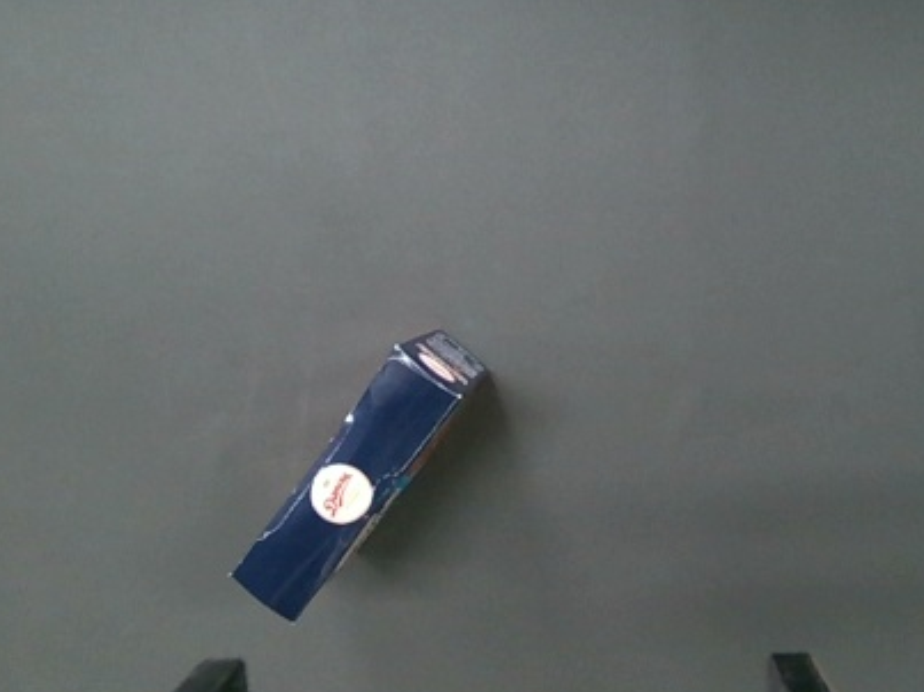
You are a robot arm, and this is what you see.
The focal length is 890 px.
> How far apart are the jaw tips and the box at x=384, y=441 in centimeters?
30 cm
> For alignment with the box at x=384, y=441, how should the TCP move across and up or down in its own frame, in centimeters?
left by 8 cm, down by 3 cm
